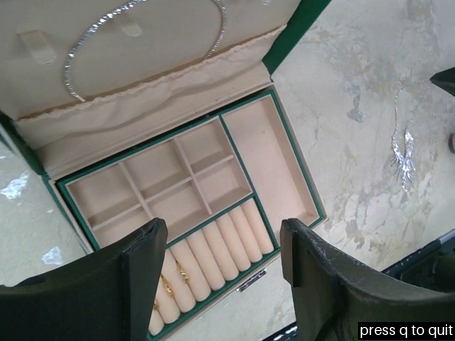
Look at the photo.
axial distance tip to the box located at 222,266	5.0 centimeters
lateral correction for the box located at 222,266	left 1.3 centimeters
